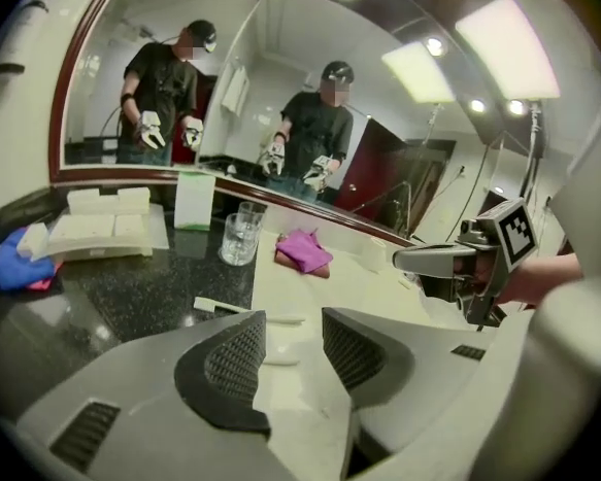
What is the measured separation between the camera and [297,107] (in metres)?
0.775

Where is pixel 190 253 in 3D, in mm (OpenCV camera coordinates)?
(-234, 31, 288)

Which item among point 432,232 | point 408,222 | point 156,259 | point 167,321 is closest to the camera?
point 167,321

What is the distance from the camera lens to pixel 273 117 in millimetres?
1398

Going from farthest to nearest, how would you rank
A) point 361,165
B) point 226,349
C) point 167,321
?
point 361,165 > point 167,321 > point 226,349

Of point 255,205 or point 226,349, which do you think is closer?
point 226,349

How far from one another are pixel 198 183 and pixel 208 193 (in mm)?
36

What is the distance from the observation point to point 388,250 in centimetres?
63.5

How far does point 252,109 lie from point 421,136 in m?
2.108

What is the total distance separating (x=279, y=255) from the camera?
386 millimetres

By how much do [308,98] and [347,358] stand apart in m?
1.164

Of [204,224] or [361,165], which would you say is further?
[361,165]

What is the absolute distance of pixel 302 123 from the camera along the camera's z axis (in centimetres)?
81.6

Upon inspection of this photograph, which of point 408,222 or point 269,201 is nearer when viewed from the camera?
point 269,201

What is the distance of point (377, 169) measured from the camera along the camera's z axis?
5.766ft

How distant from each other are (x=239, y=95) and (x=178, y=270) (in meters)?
1.512

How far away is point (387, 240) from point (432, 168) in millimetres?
1489

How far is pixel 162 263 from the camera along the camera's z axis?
0.767ft

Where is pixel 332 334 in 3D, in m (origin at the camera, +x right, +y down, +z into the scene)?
(0.022, 0.064, 0.097)

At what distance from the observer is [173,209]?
14.82 inches

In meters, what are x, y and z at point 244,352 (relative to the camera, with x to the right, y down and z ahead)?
(-0.034, 0.071, 0.082)

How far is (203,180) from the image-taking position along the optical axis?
0.341 metres

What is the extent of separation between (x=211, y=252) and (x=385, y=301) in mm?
481
